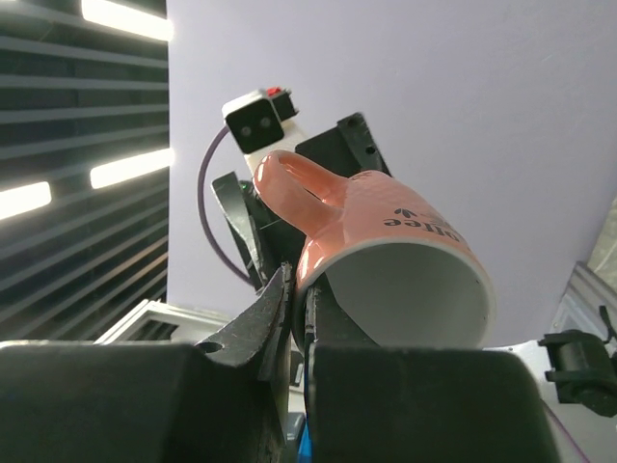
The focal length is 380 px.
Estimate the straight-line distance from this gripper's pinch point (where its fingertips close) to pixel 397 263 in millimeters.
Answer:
43

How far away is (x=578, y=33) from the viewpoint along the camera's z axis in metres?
0.60

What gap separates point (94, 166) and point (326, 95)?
195.5cm

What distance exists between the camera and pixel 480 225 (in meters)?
0.74

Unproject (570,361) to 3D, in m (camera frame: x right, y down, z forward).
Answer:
(0.318, 0.165, 0.470)

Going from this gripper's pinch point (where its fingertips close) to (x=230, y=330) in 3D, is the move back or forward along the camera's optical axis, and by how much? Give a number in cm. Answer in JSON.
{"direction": "back", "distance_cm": 6.4}

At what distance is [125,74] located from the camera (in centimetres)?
221.3

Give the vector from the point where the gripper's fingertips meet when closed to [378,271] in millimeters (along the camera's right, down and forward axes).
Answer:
(32, 0, 17)

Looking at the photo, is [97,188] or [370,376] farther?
[97,188]

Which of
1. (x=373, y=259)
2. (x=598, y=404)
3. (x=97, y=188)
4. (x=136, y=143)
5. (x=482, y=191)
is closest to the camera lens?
(x=373, y=259)

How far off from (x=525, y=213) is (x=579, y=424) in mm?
365

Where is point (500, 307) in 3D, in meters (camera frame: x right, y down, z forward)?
(0.385, 0.162, 0.787)

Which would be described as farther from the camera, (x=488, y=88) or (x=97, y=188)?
(x=97, y=188)

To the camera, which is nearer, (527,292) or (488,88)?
(488,88)

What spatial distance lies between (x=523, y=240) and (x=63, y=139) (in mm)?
2141

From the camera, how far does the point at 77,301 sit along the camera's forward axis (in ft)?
7.63

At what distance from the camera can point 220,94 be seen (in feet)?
2.43

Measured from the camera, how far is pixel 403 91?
26.86 inches

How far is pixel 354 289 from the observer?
16.5cm

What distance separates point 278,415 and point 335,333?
0.02 metres

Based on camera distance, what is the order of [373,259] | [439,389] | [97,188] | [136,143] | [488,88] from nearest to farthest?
[439,389]
[373,259]
[488,88]
[97,188]
[136,143]

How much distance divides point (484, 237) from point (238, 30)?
61.2cm

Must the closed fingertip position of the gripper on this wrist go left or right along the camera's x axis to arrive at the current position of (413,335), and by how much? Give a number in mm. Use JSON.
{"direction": "right", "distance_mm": 45}

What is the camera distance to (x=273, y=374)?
0.07 metres

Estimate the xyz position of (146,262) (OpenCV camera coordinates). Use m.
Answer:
(-1.307, 0.254, 2.900)

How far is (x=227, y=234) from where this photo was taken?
83.7 centimetres

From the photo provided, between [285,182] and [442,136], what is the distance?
0.64 metres
